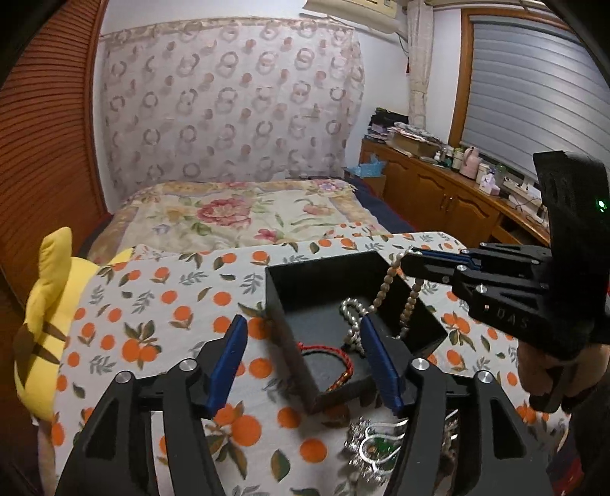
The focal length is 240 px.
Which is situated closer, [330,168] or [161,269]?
[161,269]

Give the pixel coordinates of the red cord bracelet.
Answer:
(336, 362)

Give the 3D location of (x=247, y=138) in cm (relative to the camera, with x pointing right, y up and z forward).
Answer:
(-47.8, 101.4, 173.4)

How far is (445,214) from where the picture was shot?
1350 mm

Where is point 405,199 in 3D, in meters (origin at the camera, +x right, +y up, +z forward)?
(0.782, 0.468, 1.670)

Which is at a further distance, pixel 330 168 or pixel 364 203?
pixel 330 168

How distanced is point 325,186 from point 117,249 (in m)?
1.14

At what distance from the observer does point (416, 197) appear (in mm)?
1563

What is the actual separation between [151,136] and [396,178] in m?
2.04

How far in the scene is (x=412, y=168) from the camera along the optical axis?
5.091 ft

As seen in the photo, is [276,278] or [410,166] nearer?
[276,278]

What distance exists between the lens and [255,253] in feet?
1.07

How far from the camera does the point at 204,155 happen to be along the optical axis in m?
1.69

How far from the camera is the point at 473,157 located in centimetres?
124.2

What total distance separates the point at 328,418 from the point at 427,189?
5.477ft

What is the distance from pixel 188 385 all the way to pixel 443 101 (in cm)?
233.7

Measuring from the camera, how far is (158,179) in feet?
5.38

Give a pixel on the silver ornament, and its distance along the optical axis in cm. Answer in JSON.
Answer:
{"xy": [371, 450], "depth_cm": 13.5}

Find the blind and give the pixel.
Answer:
(533, 87)

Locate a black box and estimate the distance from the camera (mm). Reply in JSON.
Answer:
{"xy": [305, 289], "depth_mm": 246}

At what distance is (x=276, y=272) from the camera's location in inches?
8.68
